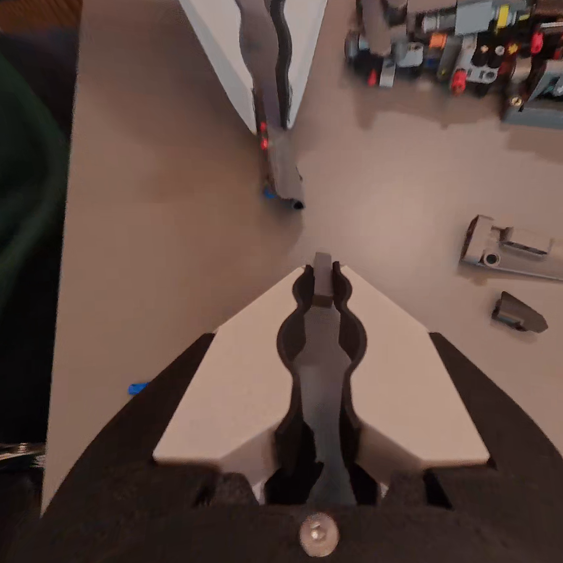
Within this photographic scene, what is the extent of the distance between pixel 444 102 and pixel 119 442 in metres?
0.23

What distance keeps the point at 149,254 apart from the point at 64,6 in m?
0.63

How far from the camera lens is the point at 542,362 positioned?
13.9 cm

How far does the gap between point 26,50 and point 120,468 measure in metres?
0.43

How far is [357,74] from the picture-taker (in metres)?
0.22

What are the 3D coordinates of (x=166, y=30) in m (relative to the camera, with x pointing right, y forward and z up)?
(-0.074, 0.254, 0.171)

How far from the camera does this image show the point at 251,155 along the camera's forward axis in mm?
206

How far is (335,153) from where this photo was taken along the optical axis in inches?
7.78

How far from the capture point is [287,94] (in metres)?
0.18

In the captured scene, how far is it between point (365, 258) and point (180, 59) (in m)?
0.19

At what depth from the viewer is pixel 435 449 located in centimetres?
6.0

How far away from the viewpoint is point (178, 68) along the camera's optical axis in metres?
0.24

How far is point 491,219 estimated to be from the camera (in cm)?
15.2

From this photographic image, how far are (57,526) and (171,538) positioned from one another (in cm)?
2.0

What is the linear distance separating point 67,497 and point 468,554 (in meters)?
0.06

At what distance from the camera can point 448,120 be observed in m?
0.19

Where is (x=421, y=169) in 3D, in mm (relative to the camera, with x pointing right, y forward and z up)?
(81, 185, 63)

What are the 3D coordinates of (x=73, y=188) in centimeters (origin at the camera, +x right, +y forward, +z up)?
(-11.5, 21.4, 5.3)
